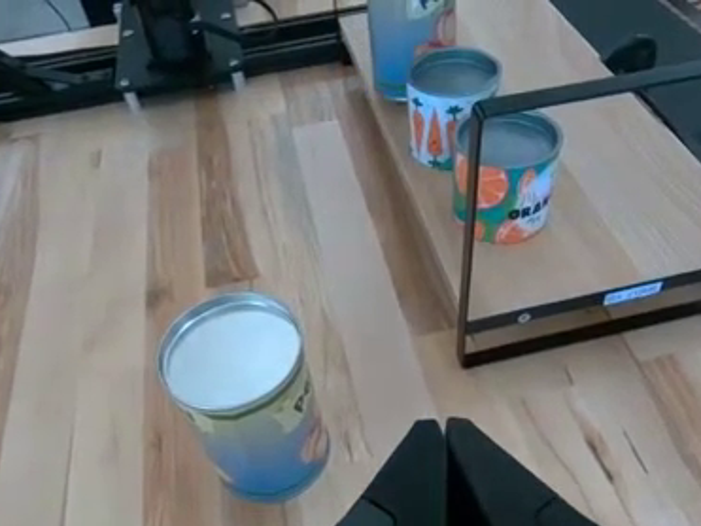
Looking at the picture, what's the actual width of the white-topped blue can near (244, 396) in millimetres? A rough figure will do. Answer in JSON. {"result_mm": 60}
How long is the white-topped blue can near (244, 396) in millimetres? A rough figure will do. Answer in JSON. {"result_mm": 116}
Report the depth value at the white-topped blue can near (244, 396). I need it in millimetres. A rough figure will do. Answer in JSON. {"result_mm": 271}
